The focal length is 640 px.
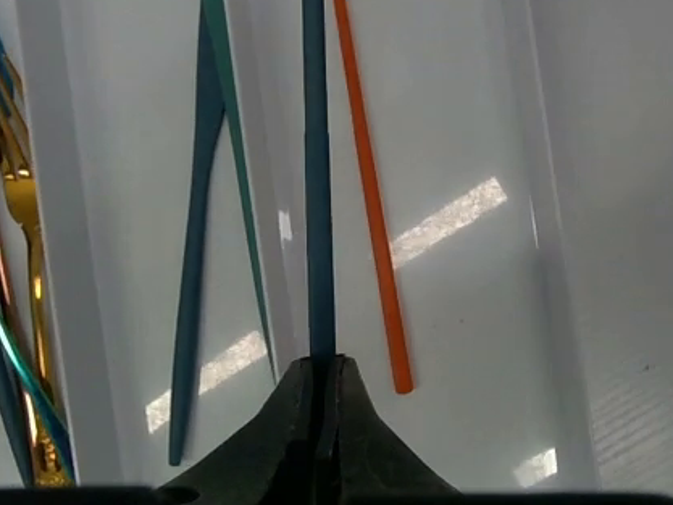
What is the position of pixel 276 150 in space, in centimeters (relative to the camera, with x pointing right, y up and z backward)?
(-2.4, 4.0, -26.0)

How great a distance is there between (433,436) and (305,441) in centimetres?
16.2

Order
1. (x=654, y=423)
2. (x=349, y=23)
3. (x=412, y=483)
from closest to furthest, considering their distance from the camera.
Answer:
(x=412, y=483) → (x=654, y=423) → (x=349, y=23)

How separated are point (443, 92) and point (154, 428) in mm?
178

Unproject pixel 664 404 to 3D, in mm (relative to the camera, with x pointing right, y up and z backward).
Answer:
(124, -58, -236)

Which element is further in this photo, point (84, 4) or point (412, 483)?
point (84, 4)

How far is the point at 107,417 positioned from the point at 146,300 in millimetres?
50

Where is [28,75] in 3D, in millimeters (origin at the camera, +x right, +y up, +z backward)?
(-119, 68, -251)

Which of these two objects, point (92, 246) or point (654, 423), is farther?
point (92, 246)

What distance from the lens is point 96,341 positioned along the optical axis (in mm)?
262

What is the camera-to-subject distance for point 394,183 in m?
0.253

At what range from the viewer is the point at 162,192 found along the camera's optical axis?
265mm

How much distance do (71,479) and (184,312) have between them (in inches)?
3.23

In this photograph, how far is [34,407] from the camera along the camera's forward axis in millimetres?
260

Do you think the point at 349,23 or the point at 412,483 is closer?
the point at 412,483

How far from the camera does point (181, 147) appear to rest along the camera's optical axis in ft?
0.870

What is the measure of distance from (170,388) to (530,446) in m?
0.145

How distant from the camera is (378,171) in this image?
0.834ft

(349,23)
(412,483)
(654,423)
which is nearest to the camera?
(412,483)

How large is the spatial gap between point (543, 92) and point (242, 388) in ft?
0.542

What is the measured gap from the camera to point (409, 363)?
0.247m

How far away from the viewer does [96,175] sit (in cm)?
26.9

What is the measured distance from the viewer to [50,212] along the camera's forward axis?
25.2 cm
